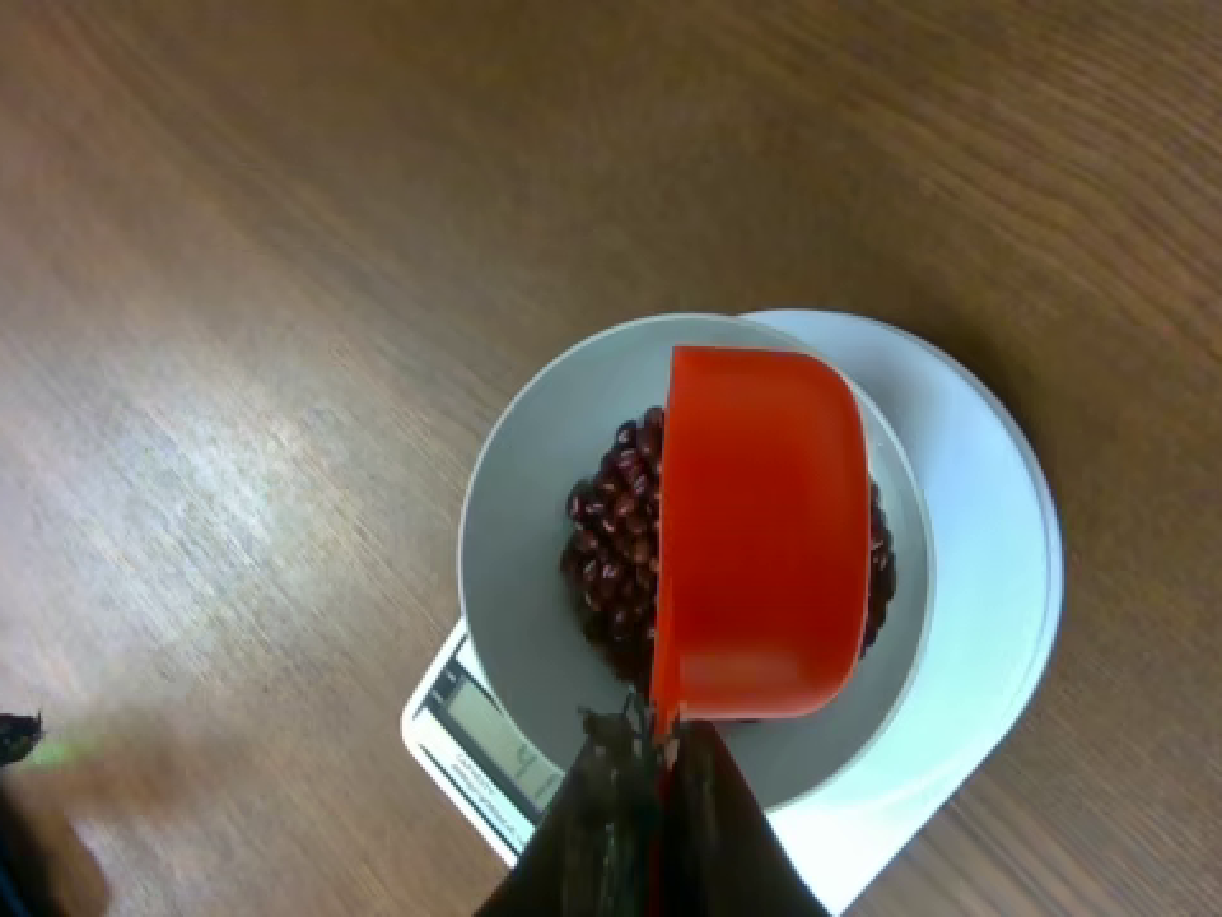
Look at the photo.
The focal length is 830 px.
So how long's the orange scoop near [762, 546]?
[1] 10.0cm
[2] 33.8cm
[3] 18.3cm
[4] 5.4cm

4

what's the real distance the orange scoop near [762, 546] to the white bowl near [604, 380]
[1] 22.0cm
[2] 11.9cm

2

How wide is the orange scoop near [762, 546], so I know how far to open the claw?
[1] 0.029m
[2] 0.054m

1

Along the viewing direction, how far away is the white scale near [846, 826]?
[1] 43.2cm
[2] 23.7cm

2

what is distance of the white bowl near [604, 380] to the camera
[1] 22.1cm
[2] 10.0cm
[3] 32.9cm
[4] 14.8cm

1

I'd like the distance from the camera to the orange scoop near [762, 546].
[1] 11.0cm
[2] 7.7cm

1

